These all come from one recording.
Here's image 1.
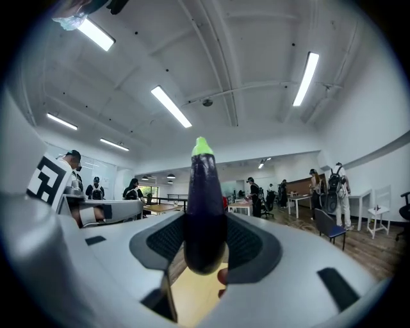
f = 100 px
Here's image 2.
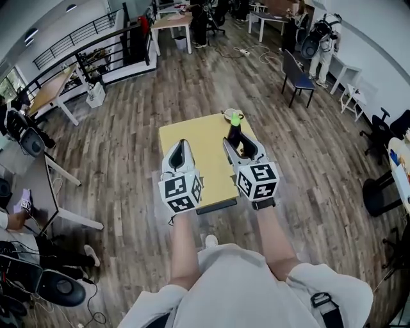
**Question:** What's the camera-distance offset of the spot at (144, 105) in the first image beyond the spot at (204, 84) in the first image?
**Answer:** 0.50 m more distance.

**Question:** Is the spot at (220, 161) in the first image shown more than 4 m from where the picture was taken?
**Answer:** No.

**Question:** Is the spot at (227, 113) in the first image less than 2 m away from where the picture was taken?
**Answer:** No.

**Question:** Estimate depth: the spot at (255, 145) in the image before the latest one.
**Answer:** 2.91 m from the camera.

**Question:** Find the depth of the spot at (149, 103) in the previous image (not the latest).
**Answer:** Roughly 2.45 m from the viewpoint.

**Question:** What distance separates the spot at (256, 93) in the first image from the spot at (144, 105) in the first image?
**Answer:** Approximately 3.35 m.

